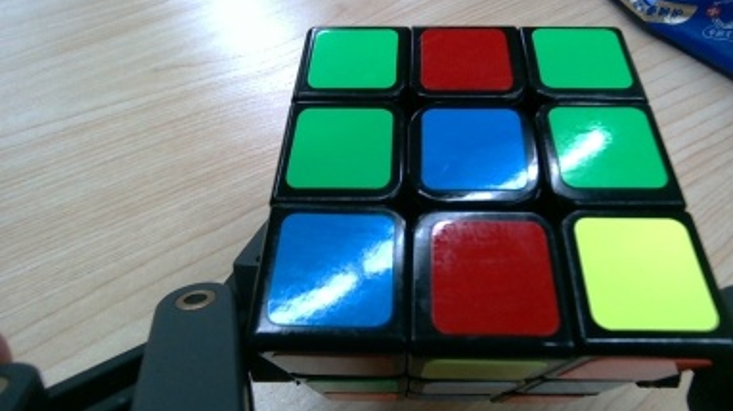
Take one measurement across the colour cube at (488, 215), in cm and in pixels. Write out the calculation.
True span ≈ 6.7 cm
Edges: (270, 215), (686, 215)
Apparent span = 686 - 270 = 416 px
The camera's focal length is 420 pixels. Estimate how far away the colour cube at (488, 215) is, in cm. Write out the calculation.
Distance = focal length × true span / apparent span = 420 × 6.7 / 416 = 6.8 cm
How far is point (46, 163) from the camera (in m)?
0.159
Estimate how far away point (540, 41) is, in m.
0.084
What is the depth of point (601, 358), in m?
0.058
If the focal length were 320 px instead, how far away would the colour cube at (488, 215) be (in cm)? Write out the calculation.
Distance = focal length × true span / apparent span = 320 × 6.7 / 416 = 5.2 cm
